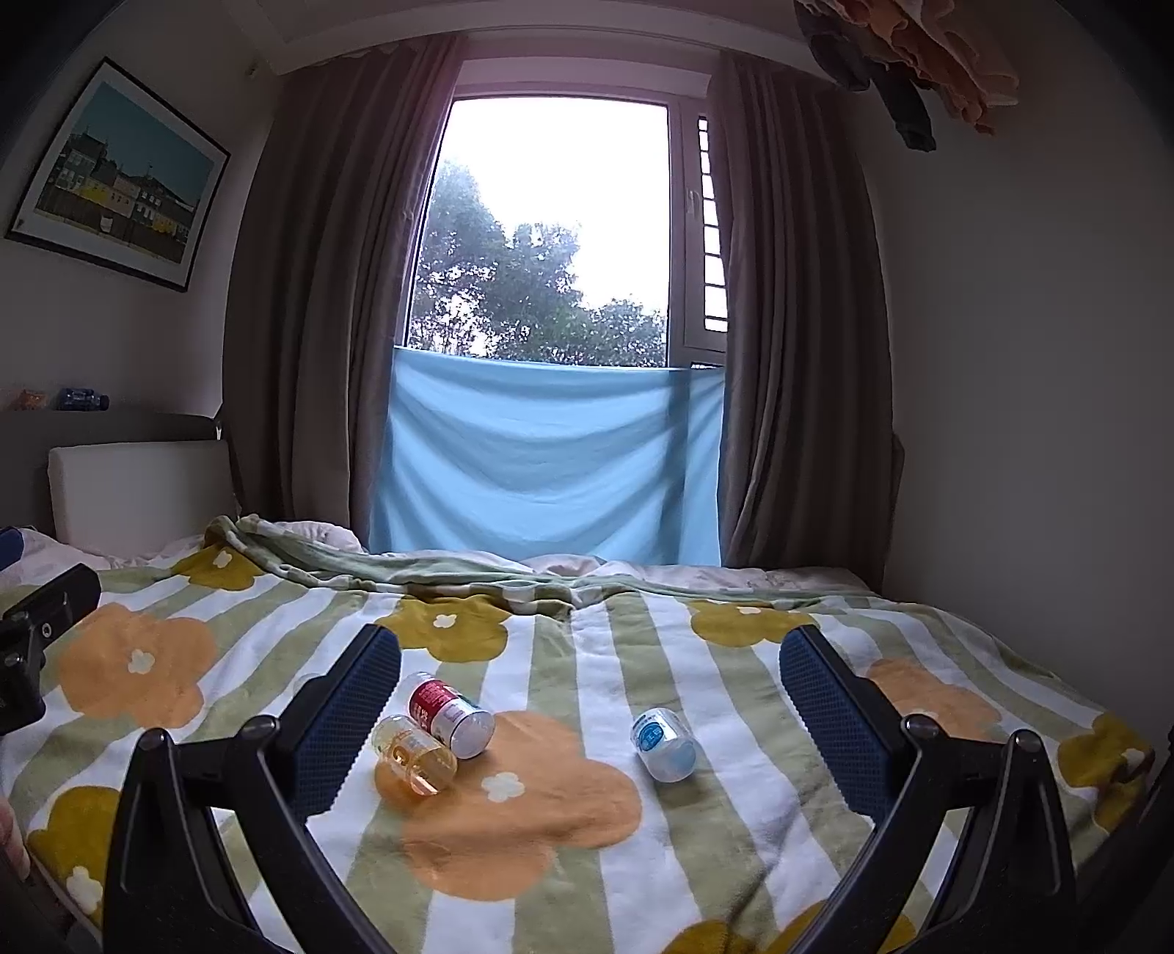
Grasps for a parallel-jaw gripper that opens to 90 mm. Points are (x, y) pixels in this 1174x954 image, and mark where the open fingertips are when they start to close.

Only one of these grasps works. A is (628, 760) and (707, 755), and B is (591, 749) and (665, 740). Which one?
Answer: A

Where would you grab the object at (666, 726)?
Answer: [[627, 762], [703, 746]]

